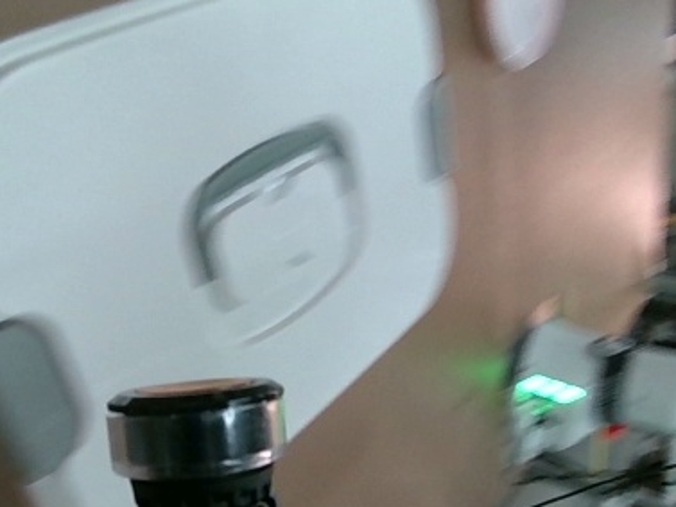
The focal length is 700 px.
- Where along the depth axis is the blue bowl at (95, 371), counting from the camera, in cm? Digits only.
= not in frame
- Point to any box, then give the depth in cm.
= (131, 153), 28.0 cm
